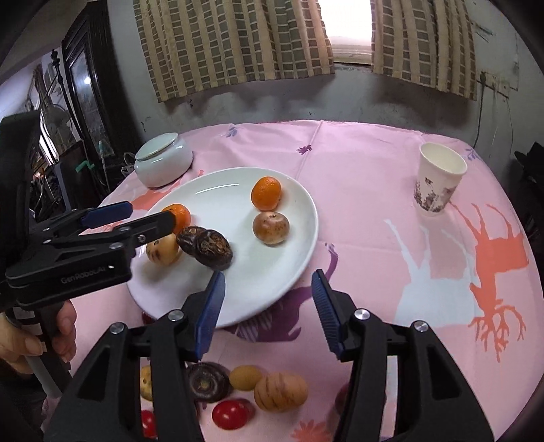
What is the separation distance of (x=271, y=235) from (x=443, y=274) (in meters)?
0.206

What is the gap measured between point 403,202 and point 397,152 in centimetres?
14.1

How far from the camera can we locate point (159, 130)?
1148 millimetres

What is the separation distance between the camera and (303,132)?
1.405 ft

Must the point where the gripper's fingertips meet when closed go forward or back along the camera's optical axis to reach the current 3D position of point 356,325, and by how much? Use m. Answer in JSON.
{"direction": "back", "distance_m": 0.056}

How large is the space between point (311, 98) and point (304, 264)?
2.834ft

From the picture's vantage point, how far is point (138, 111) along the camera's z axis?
42.41 inches

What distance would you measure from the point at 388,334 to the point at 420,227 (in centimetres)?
21.2

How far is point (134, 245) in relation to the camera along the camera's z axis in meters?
0.112

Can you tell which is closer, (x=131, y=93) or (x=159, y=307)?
(x=159, y=307)

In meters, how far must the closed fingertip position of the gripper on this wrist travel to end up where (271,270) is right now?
0.091

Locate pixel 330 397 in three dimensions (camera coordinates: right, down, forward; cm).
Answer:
(5.1, 14.8, 12.4)

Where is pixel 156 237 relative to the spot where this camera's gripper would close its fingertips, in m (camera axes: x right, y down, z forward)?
(-0.082, -0.026, 0.005)

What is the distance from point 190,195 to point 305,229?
0.666 feet

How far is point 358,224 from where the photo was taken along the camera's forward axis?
24.4cm

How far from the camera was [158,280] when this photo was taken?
0.230 metres

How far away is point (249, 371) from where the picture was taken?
140mm

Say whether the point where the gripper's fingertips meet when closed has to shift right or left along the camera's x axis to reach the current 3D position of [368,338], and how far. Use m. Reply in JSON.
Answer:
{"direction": "right", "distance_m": 0.036}

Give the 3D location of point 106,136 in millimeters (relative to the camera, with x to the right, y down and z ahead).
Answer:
(-1116, -583, 1016)

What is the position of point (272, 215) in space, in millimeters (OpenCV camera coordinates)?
(3, -8, 236)

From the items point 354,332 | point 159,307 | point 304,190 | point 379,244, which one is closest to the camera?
point 354,332

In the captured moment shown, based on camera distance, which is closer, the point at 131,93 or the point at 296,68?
the point at 296,68

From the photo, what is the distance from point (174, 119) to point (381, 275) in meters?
1.304

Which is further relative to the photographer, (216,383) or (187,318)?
(216,383)

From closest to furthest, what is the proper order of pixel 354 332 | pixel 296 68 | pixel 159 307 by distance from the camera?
pixel 354 332, pixel 159 307, pixel 296 68

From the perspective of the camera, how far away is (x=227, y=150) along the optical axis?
16.67 inches

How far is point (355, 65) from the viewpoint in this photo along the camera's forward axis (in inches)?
24.34
